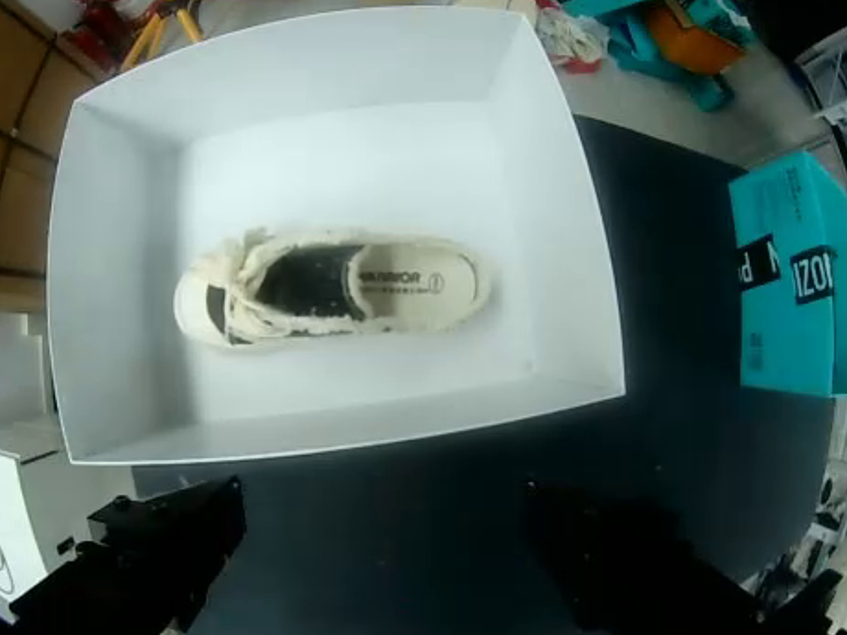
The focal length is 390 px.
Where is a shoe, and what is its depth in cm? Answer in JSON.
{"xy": [266, 288], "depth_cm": 27.7}
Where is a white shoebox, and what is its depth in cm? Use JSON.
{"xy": [385, 120], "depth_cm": 34.0}
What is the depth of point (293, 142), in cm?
33.8
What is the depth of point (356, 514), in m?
0.34
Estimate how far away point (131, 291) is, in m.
0.31
